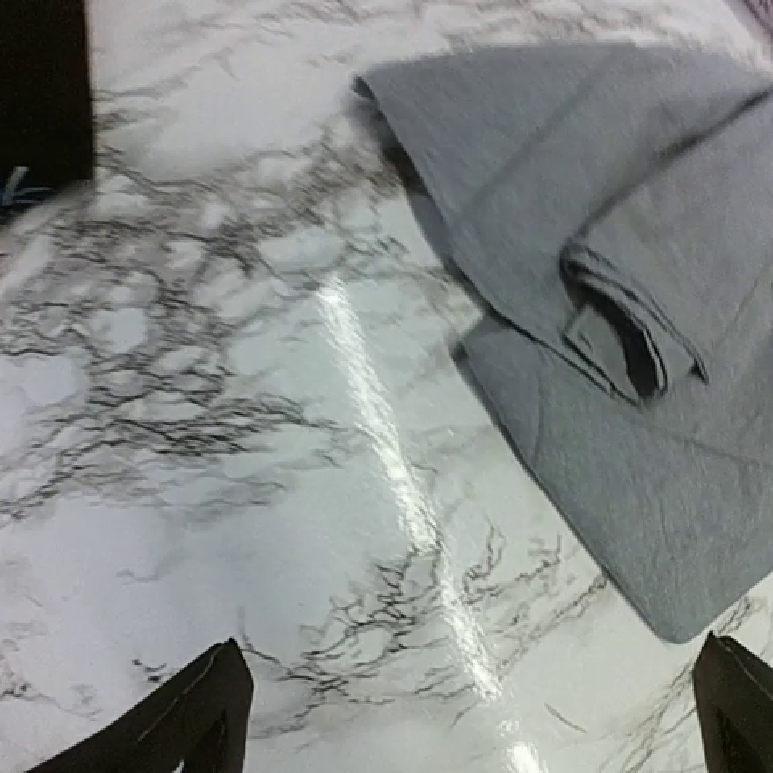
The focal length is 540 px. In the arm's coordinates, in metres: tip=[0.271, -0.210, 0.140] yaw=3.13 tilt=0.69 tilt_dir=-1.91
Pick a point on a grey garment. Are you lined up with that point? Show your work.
Grey garment: pixel (706, 248)
Spot straight below the gripper: (394, 591)
Error right in the image ≈ 0.158 m
Error up in the image ≈ 0.164 m
Image right, in the arm's axes = (cos(yaw), sin(yaw)) = (cos(3.13), sin(3.13)) = (-1.000, 0.012)
Image up, in the arm's axes = (-sin(yaw), cos(yaw)) = (-0.012, -1.000)
Move = error right · image right + error up · image up = 0.158 · (-1.000, 0.012) + 0.164 · (-0.012, -1.000) = (-0.160, -0.162) m
Goal = tip + move = (0.271, -0.210) + (-0.160, -0.162) = (0.111, -0.372) m
Length of the move = √((-0.160)² + (-0.162)²) = 0.228 m
Lined up (within 0.02 m)? 0.228 ≥ 0.02, so no
